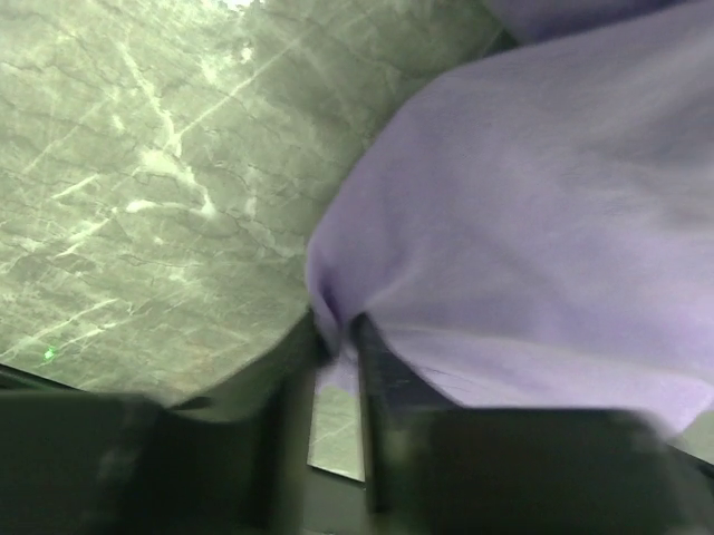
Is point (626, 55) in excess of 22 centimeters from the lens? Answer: No.
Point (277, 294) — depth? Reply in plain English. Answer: The camera depth at point (277, 294) is 14.2 centimeters.
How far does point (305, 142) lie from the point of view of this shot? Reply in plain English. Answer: Along the camera's viewing axis, point (305, 142) is 10.6 centimeters out.
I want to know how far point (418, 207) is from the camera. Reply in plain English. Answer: In camera coordinates, point (418, 207) has a depth of 11.7 centimeters.
